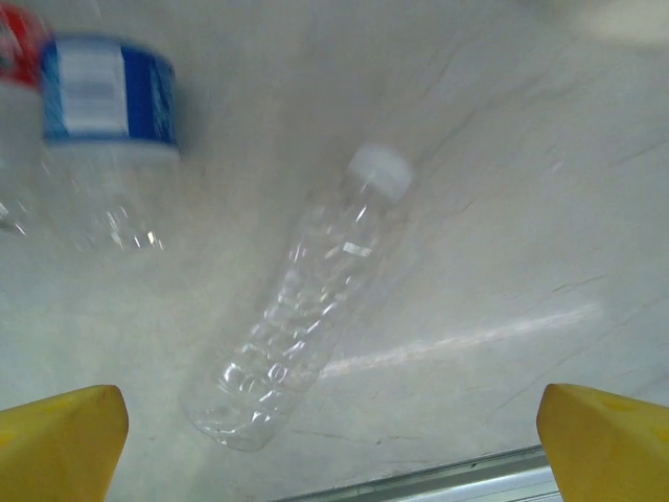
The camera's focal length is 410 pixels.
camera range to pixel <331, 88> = 0.22 m
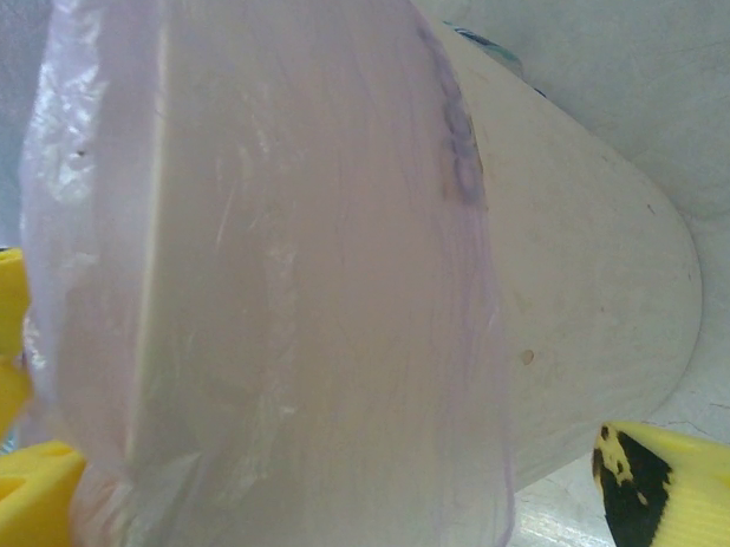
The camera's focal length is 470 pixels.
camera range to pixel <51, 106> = 0.06 m
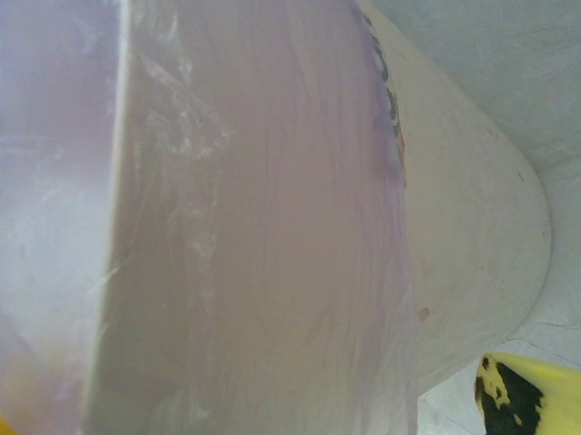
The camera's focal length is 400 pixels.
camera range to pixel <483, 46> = 0.32 m
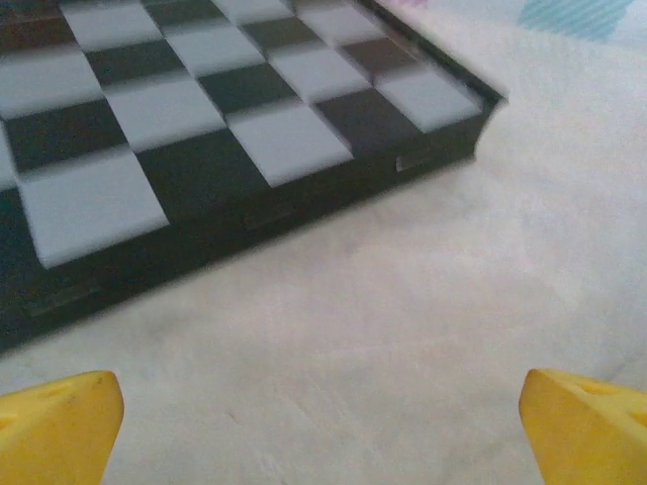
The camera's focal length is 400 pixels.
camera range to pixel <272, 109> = 0.18 m
